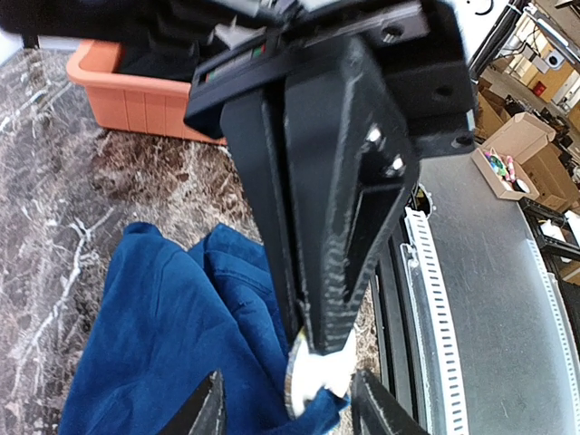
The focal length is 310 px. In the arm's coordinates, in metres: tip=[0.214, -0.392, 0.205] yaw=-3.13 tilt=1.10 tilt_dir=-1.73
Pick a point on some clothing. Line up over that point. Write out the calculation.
Clothing: pixel (159, 321)
Where the gripper would land: (289, 383)
Offset right in the picture: about -0.057 m
Offset up in the picture: about 0.052 m
Picture right, in the arm's axes = (cos(yaw), sin(yaw)) = (cos(-3.13), sin(-3.13)) = (-1.000, -0.012)
Picture up, in the arm's axes = (-sin(yaw), cos(yaw)) = (0.012, -1.000)
Move = offset right * picture right + offset up * picture up = -0.057 * (-1.000, -0.012) + 0.052 * (0.012, -1.000) = (0.058, -0.051) m
Goal = tip + move = (0.214, -0.392) + (0.058, -0.051) = (0.272, -0.443) m
Length of the move = sqrt(0.058^2 + (-0.051)^2) = 0.077 m
Lined up before the move (within 0.02 m)? 0.077 >= 0.02, so no
